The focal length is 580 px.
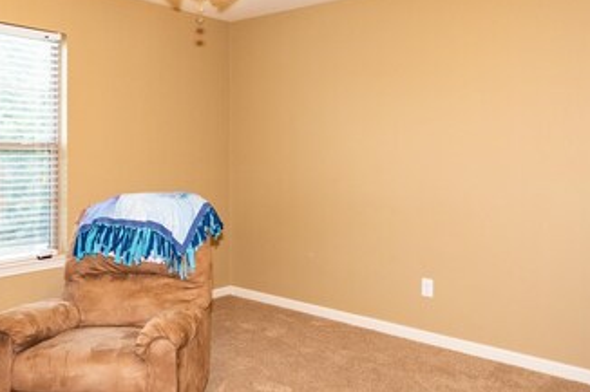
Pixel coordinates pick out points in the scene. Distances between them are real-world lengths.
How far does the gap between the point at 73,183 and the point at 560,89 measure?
3.26 m

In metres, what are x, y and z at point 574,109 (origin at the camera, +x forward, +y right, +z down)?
(3.64, 1.65, -0.53)

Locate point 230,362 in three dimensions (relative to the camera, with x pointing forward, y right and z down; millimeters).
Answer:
(3764, -423, 1047)

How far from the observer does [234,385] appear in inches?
134

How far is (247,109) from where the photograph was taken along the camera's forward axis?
528cm

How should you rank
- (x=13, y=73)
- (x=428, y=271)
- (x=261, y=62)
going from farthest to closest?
1. (x=261, y=62)
2. (x=428, y=271)
3. (x=13, y=73)

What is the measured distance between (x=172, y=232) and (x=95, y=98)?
1.66 m

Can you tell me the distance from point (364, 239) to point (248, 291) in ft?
4.40

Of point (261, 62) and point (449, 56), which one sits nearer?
point (449, 56)

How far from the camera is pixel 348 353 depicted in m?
4.04

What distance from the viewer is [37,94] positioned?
149 inches

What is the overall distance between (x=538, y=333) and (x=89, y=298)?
2.72 meters

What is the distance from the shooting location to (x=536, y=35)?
3.73 meters

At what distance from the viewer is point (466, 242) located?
4.12 meters

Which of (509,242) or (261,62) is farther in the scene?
(261,62)

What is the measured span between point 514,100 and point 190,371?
2.62 metres

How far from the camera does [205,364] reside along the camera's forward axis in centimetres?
310

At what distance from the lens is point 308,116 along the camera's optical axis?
16.0 feet

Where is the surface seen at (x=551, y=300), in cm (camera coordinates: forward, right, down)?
(381, 154, 62)

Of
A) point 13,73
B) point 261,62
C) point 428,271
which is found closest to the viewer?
point 13,73

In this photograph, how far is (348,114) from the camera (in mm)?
4640

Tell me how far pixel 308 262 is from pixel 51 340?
262 centimetres

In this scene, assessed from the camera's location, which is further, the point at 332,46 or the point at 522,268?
the point at 332,46
